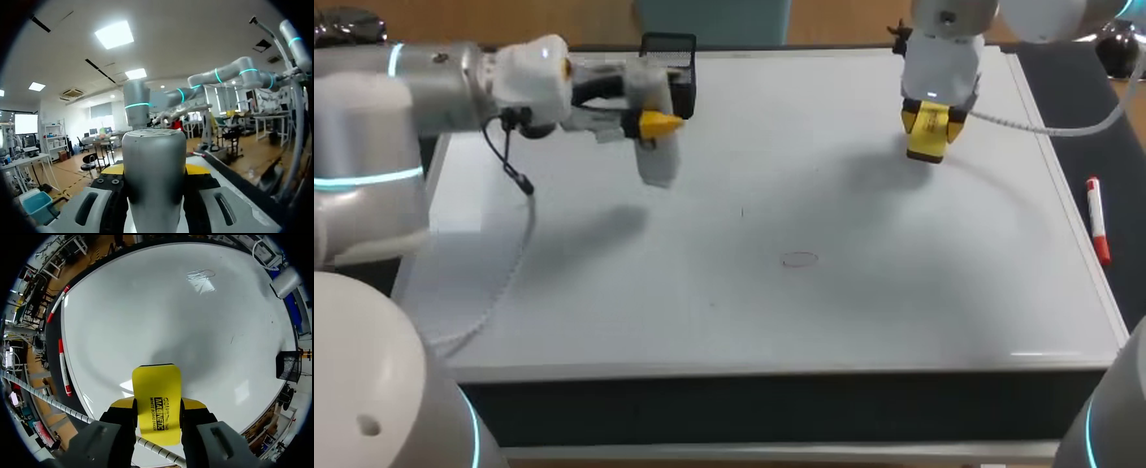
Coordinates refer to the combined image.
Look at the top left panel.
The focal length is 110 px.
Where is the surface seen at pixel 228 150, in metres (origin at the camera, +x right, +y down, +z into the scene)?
(1.738, 0.808, 2.023)

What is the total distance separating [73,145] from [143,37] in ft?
17.061

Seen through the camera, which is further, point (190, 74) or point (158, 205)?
point (190, 74)

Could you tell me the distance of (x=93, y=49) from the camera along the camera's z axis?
5.046ft

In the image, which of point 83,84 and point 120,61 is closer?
point 120,61

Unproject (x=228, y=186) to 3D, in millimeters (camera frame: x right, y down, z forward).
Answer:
(255, 242, 241)

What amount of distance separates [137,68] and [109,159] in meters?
2.742

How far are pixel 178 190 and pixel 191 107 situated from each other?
170.0cm

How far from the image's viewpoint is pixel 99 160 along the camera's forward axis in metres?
2.556

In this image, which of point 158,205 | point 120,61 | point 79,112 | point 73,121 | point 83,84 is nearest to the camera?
point 158,205

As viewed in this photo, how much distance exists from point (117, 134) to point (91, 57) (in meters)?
3.609

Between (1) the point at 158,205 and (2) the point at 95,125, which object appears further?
(2) the point at 95,125

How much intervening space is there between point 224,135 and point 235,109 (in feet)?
8.858

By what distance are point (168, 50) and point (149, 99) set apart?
2347 mm

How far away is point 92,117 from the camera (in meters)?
4.796

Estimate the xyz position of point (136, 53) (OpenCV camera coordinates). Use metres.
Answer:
(-0.467, -1.496, 2.142)

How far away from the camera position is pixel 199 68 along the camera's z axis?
10.418 ft

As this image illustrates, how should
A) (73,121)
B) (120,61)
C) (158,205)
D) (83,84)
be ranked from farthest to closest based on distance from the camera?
(73,121) → (83,84) → (120,61) → (158,205)

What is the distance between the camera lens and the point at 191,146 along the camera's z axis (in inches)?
127.33

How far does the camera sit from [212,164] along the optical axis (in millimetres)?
453

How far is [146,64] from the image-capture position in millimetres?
2762

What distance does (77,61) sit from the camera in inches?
66.56

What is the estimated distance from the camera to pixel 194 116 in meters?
4.637
